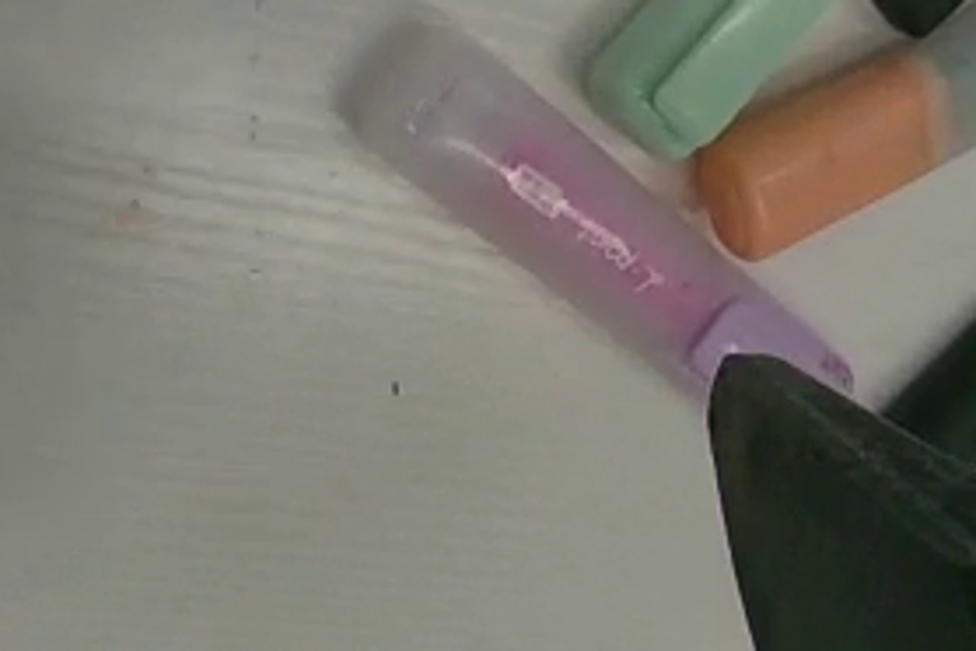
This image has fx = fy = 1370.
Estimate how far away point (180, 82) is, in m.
0.203
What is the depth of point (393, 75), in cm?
21.5
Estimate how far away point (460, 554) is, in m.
0.257
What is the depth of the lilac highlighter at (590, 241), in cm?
22.5
